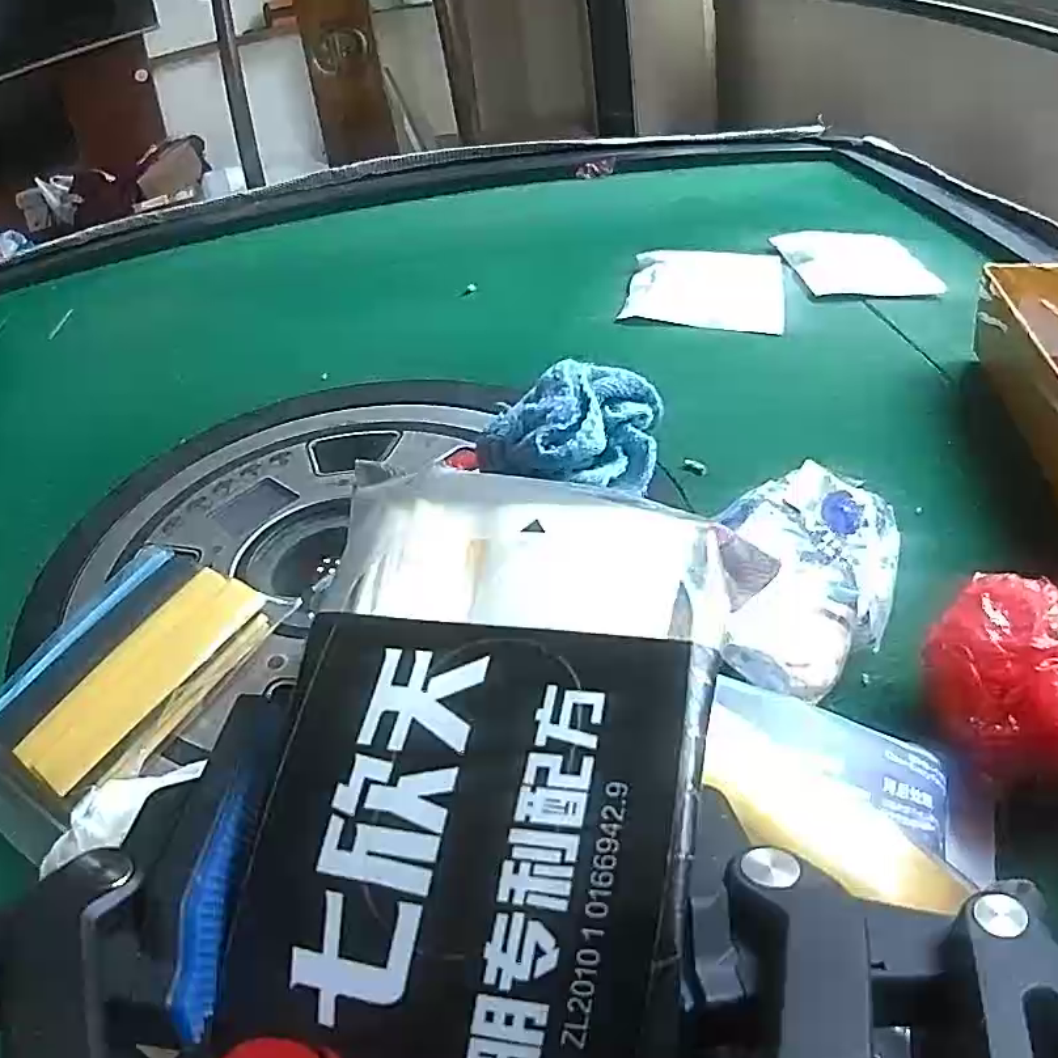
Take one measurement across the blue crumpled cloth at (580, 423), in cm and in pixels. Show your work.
Real span ≈ 4.9 cm
Edges: (502, 411), (655, 436)
Span in the image = √((655 − 502)² + (436 − 411)²) = 155 px
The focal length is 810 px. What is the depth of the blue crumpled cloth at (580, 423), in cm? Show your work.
Depth = focal length × real span / span in the image = 810 × 4.9 / 155 = 25.6 cm
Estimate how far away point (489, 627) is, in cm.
9.8
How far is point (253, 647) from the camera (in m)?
0.22
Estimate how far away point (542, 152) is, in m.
0.59
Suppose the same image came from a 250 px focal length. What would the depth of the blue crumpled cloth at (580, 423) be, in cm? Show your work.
Depth = focal length × real span / span in the image = 250 × 4.9 / 155 = 7.9 cm
